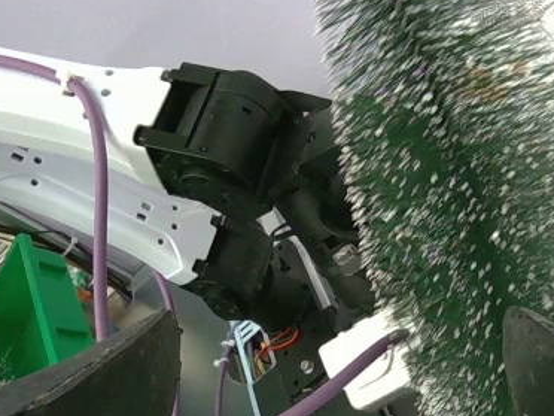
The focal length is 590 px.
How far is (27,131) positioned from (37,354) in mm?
441

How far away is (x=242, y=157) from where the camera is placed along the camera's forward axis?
0.349m

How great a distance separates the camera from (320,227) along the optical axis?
1.244 ft

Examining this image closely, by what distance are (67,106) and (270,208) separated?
142 millimetres

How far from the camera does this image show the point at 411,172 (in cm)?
20.9

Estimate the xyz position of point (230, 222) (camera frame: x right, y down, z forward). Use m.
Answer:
(-0.042, 0.015, 0.554)

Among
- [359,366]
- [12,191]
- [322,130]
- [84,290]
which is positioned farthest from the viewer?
[84,290]

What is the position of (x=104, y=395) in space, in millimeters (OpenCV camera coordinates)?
(-30, 33, 105)

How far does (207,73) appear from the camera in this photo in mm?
373

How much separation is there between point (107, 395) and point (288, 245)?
1.964 feet

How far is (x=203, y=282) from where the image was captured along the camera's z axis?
1.766 feet

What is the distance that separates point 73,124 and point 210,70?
0.300ft

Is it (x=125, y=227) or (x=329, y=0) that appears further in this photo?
(x=125, y=227)

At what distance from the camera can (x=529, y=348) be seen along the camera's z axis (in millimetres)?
123

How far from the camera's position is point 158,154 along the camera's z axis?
36.8 centimetres

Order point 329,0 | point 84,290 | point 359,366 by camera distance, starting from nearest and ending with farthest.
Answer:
point 329,0 < point 359,366 < point 84,290

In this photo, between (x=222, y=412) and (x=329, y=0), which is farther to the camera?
(x=222, y=412)

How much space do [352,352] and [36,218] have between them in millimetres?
647

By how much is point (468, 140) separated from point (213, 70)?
0.686ft

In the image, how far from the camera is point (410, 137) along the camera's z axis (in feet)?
0.678

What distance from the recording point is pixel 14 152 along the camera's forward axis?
0.479 m

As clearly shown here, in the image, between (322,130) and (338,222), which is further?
(338,222)

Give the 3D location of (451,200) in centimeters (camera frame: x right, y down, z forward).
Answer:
(6.5, -0.3, 21.1)
